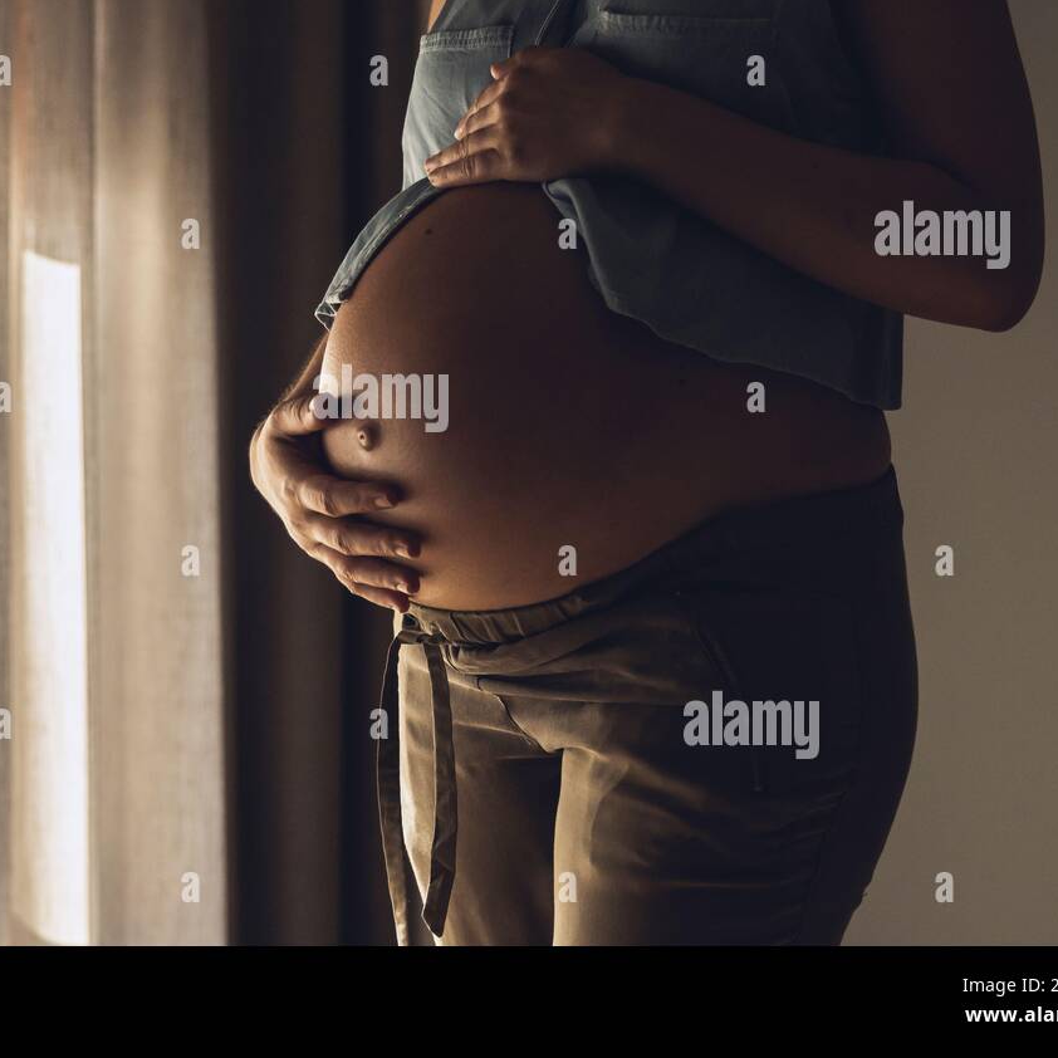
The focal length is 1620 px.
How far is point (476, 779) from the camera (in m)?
0.92
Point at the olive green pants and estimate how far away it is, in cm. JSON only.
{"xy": [662, 741], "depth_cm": 84.3}
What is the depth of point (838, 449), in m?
0.89
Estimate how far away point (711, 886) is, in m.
0.84
